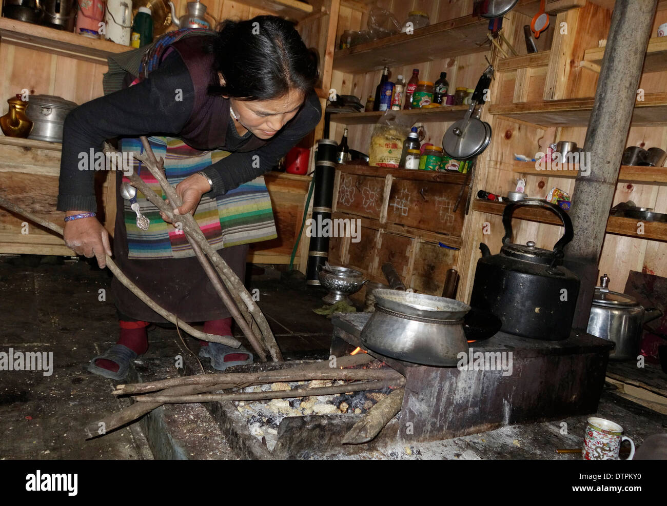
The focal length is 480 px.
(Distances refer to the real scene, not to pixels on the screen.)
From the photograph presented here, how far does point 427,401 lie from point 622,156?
67.9 inches

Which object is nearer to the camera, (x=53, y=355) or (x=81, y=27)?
(x=53, y=355)

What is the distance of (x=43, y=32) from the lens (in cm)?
315

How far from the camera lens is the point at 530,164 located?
3051 millimetres

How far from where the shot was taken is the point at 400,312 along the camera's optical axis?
4.56 feet

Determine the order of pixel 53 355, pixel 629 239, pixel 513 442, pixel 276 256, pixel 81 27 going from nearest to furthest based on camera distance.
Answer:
1. pixel 513 442
2. pixel 53 355
3. pixel 629 239
4. pixel 81 27
5. pixel 276 256

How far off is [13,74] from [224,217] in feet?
8.89

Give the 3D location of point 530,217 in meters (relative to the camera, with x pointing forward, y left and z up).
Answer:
(2.75, -1.14, 0.20)

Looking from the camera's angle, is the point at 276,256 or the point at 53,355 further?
the point at 276,256

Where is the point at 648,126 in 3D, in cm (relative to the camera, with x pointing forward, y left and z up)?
(268, -177, 71)

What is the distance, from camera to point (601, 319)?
223 cm

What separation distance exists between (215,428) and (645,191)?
263cm

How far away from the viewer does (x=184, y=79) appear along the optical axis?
1.51 m

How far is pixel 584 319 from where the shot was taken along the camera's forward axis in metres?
2.09

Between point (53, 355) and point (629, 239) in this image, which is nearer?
point (53, 355)

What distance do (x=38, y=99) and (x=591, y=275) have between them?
11.4ft

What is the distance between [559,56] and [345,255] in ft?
7.09

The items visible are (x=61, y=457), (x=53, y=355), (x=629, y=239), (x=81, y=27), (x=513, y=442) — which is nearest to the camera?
(x=61, y=457)

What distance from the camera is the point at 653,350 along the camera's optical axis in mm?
2566

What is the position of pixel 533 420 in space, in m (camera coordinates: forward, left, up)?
(1.70, -0.71, -0.60)

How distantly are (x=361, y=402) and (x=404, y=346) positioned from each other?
0.35m

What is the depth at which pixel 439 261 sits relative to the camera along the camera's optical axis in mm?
3186

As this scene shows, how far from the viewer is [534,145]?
3170mm
